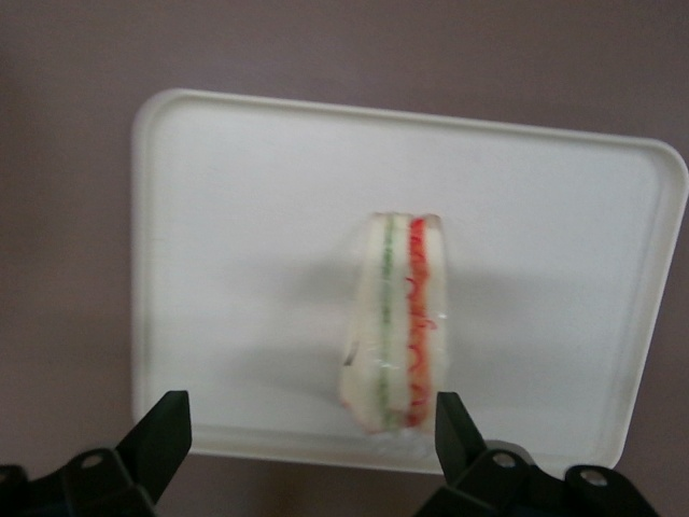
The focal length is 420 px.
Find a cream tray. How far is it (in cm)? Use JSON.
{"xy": [238, 215], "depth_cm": 29.7}
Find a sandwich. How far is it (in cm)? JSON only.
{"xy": [398, 324], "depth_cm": 23.8}
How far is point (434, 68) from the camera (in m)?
0.280
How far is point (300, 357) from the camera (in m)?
0.317
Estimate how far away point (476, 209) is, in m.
0.298
